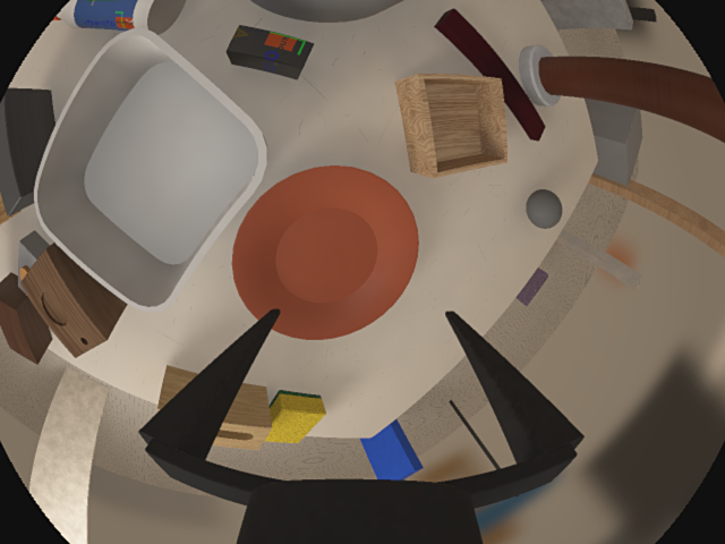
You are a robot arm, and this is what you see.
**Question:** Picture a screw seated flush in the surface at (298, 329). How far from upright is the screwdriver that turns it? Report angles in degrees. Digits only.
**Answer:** 23

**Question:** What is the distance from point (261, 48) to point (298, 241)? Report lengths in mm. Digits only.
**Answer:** 160

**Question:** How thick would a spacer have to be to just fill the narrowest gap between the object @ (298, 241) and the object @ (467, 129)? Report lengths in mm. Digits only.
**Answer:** 26

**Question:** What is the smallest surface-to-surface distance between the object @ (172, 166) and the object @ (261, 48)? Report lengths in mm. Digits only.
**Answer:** 21

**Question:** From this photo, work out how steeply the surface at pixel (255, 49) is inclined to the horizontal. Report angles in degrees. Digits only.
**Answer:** 1

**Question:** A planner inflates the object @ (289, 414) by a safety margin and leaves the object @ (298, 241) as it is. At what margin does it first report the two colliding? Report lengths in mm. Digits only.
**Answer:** 117

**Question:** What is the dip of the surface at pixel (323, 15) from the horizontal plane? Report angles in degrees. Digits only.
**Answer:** 81

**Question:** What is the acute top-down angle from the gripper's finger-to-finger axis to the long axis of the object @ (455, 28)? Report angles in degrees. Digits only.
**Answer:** 30

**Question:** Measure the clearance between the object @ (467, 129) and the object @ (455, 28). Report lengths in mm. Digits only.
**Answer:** 16

